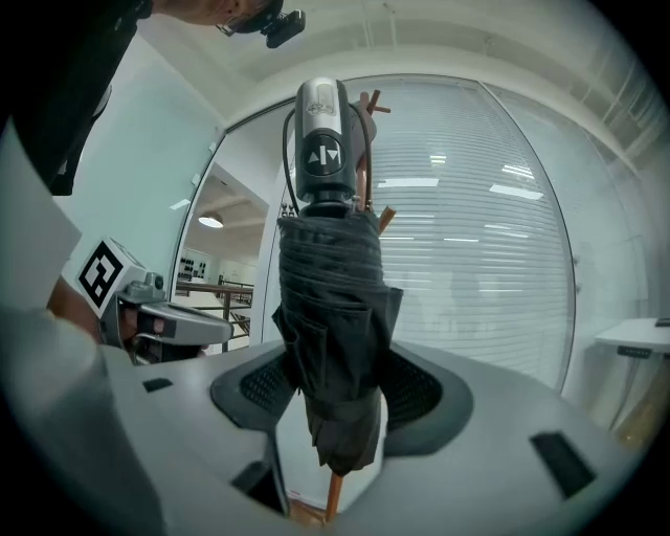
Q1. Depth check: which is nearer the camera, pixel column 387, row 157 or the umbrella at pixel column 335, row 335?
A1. umbrella at pixel column 335, row 335

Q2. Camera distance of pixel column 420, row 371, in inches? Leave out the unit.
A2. 2.4

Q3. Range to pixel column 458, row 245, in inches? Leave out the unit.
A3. 14.0

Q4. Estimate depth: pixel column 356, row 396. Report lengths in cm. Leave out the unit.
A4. 8.0

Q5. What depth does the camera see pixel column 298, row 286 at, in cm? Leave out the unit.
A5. 7.2

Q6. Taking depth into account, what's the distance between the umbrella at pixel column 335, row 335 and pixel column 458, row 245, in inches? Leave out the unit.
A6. 17.2

